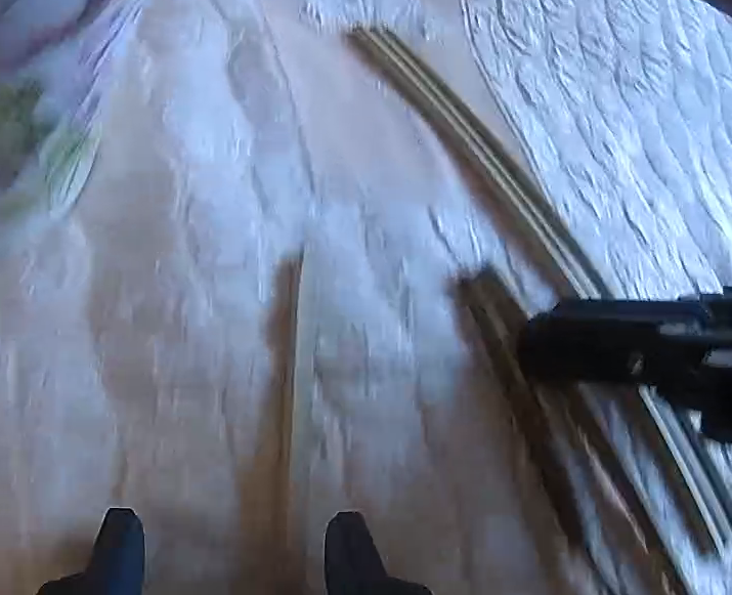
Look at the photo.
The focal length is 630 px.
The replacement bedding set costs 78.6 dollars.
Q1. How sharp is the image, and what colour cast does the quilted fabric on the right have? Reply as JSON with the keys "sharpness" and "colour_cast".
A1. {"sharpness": "somewhat blurry", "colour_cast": "bluish"}

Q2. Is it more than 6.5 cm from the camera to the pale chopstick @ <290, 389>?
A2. yes

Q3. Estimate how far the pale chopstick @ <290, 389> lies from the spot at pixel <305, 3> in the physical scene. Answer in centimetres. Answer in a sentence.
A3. Measured point to point, the spot at pixel <305, 3> and the pale chopstick @ <290, 389> are 15.8 cm apart.

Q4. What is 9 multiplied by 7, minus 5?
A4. 58

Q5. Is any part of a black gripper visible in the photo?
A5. Yes, it is.

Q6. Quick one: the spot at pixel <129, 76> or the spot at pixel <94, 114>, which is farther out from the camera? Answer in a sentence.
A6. Of the spot at pixel <94, 114> and the spot at pixel <129, 76>, the one sitting further away is the spot at pixel <129, 76>.

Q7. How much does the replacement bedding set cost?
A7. 78.6 dollars

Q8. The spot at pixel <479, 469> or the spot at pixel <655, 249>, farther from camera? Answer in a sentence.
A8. Comparing the spot at pixel <655, 249> and the spot at pixel <479, 469>, the more distant object is the spot at pixel <655, 249>.

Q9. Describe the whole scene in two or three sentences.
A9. Several long, thin stick-like items lie on a pale, wrinkled fabric surface, with a quilted texture on the right and a patch of green and purple pattern at the upper left. Two dark gripper tips show along the bottom edge, and another black mechanical part reaches in from the right.

